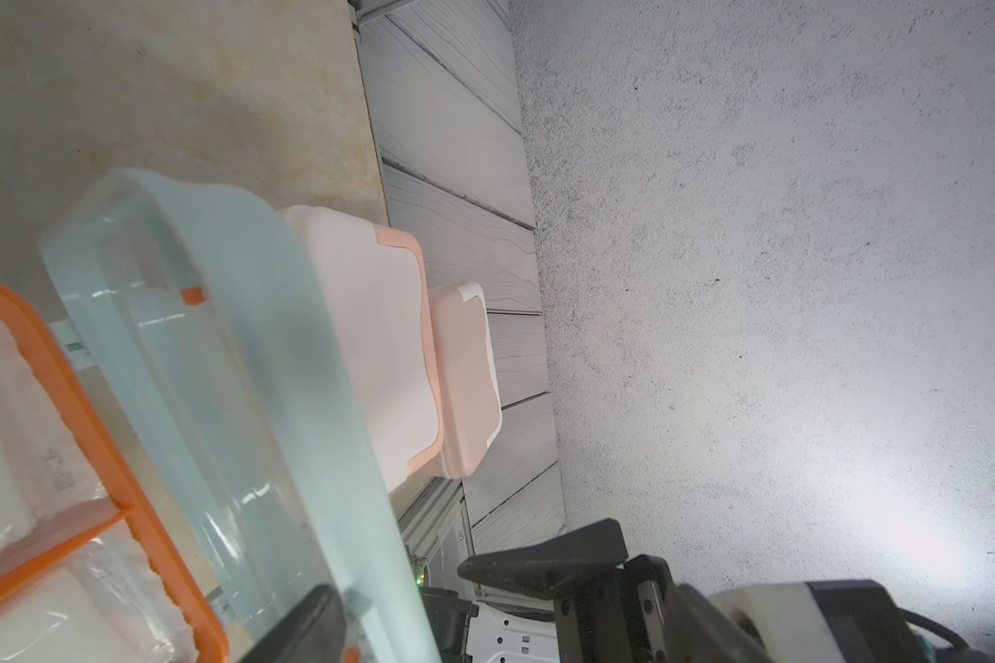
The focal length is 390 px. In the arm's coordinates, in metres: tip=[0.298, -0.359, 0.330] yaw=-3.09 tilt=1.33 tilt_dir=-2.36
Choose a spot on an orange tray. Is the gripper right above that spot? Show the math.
Orange tray: at (63, 390)
Going straight down, the gripper lands at: (16, 547)
Error right in the image: about -0.002 m
Error up in the image: about 0.059 m
Image right, in the arm's axes = (cos(yaw), sin(yaw)) = (cos(-3.09), sin(-3.09)) = (-0.999, -0.052)
Image up, in the arm's axes = (-sin(yaw), cos(yaw)) = (0.052, -0.999)
Move = error right * image right + error up * image up = -0.002 * (-0.999, -0.052) + 0.059 * (0.052, -0.999) = (0.005, -0.059) m
Goal = tip + move = (0.298, -0.359) + (0.005, -0.059) = (0.303, -0.418) m
Length of the move = sqrt(0.005^2 + (-0.059)^2) = 0.059 m
Lined up (within 0.02 m)? 0.059 >= 0.02, so no
